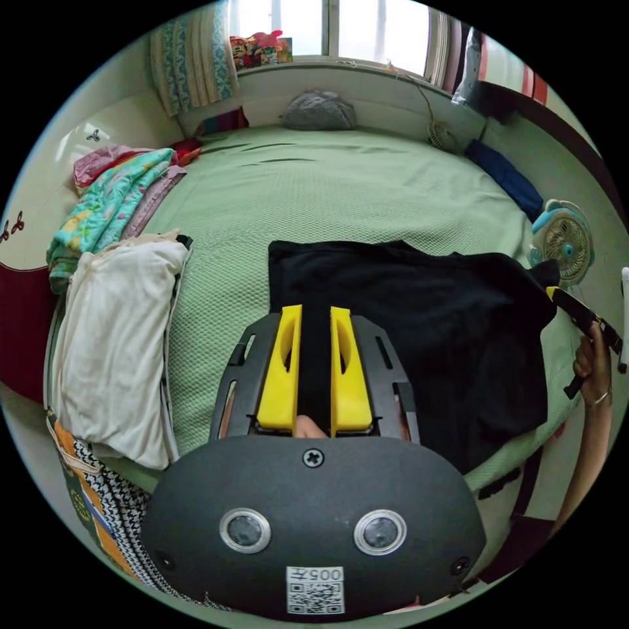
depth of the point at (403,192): 36 centimeters
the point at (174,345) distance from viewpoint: 21 centimeters
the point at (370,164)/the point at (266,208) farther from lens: The point at (370,164)
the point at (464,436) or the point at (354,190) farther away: The point at (354,190)
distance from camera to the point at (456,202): 36 centimeters
